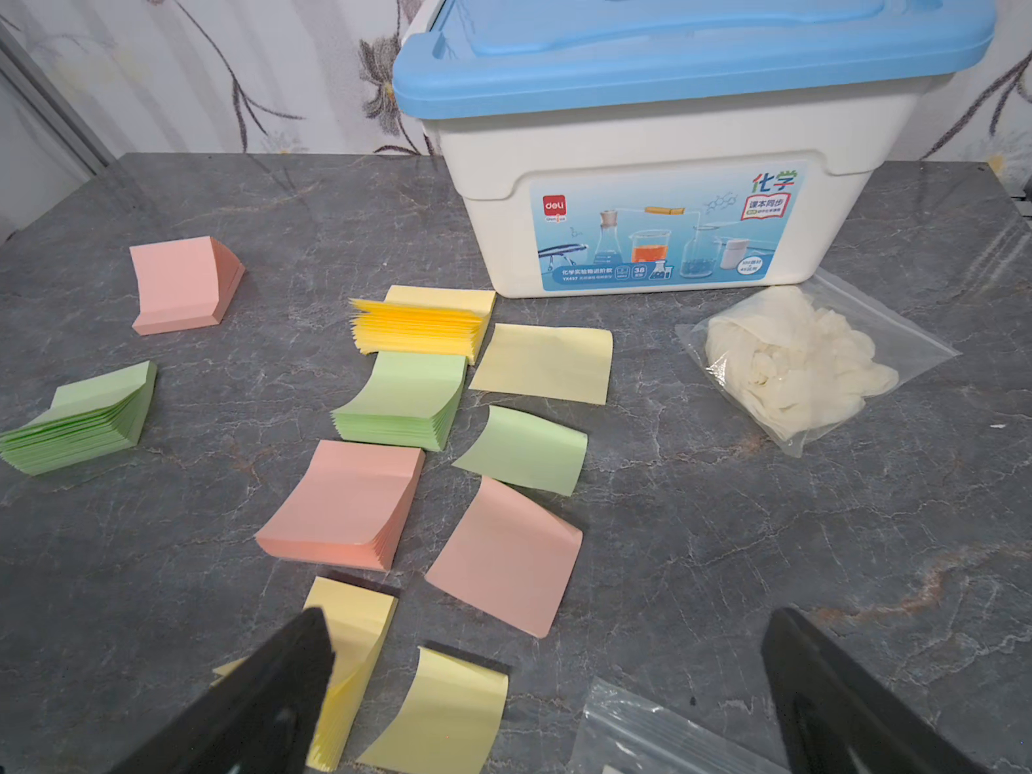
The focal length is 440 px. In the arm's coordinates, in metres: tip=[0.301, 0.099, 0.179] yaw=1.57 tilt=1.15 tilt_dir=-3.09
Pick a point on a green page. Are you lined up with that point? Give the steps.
Green page: at (527, 451)
Going straight down, the gripper lands at: (587, 714)
Gap right in the image ≈ -0.034 m
Gap up in the image ≈ 0.141 m
Image right, in the arm's axes = (cos(yaw), sin(yaw)) = (cos(1.57), sin(1.57)) = (0.001, 1.000)
Image up, in the arm's axes = (-sin(yaw), cos(yaw)) = (-1.000, 0.001)
Move = gap right × image right + gap up × image up = -0.034 × (0.001, 1.000) + 0.141 × (-1.000, 0.001) = (-0.141, -0.034) m
Target = tip + move = (0.301, 0.099) + (-0.141, -0.034) = (0.160, 0.065) m
Distance to move = √((-0.141)² + (-0.034)²) = 0.145 m
Lined up (within 0.02 m)? 0.145 ≥ 0.02, so no
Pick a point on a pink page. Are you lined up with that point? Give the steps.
Pink page: at (505, 561)
Going straight down, the gripper lands at: (587, 714)
Gap right in the image ≈ -0.046 m
Gap up in the image ≈ 0.071 m
Image right, in the arm's axes = (cos(yaw), sin(yaw)) = (cos(1.57), sin(1.57)) = (0.001, 1.000)
Image up, in the arm's axes = (-sin(yaw), cos(yaw)) = (-1.000, 0.001)
Move = gap right × image right + gap up × image up = -0.046 × (0.001, 1.000) + 0.071 × (-1.000, 0.001) = (-0.071, -0.046) m
Target = tip + move = (0.301, 0.099) + (-0.071, -0.046) = (0.230, 0.053) m
Distance to move = √((-0.071)² + (-0.046)²) = 0.085 m
Lined up (within 0.02 m)? 0.085 ≥ 0.02, so no
